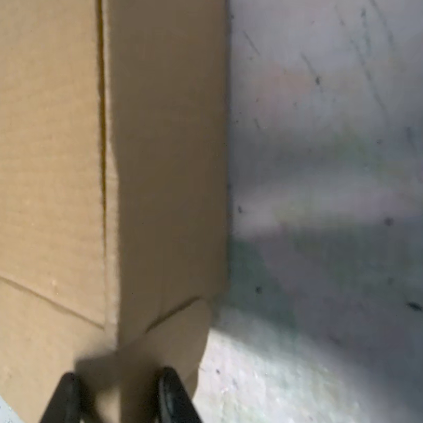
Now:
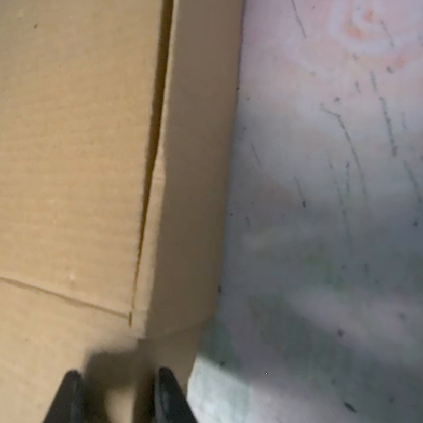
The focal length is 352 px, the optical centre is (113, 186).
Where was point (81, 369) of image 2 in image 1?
moved
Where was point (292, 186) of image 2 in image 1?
[300, 64]
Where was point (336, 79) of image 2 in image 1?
out of view
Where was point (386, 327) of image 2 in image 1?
out of view
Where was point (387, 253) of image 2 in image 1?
out of view
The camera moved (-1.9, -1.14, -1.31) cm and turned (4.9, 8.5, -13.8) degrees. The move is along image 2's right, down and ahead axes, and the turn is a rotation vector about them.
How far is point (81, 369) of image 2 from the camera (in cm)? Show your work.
In image 1: it moved, so can't triangulate
Depth by eye ≈ 10.1 cm
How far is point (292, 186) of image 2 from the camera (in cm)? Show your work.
In image 1: (300, 64)
Lens distortion: small, but non-square pixels can throw off triangulation
Depth by eye ≈ 11.9 cm
